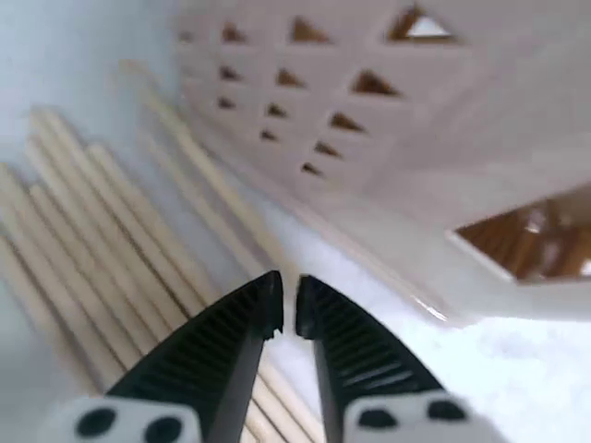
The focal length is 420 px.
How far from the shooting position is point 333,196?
12.9 centimetres

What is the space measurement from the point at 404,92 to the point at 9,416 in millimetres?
145

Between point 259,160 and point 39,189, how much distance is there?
0.07 m

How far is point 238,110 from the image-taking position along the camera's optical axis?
12.1cm

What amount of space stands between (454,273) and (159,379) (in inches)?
3.29

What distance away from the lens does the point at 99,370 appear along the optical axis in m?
0.13

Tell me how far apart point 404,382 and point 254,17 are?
0.266 feet

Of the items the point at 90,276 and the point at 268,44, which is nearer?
the point at 268,44

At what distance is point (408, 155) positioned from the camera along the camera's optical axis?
89mm

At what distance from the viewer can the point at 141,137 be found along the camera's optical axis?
15.1cm

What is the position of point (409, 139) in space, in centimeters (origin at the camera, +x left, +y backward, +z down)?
(-2.1, -8.4, -1.7)

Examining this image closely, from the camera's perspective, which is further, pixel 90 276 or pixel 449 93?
pixel 90 276

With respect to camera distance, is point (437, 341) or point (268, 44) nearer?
point (268, 44)

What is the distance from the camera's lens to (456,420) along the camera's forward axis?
0.07 m

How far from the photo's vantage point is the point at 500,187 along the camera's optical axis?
0.08 metres

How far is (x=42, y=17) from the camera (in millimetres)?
154

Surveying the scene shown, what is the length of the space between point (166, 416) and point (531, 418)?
5.53 inches

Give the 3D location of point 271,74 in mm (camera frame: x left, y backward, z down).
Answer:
(8, -96, -34)

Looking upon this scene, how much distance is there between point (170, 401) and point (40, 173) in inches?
4.00

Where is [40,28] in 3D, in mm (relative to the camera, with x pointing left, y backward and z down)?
(98, -153, -72)

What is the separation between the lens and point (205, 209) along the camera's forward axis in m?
0.15
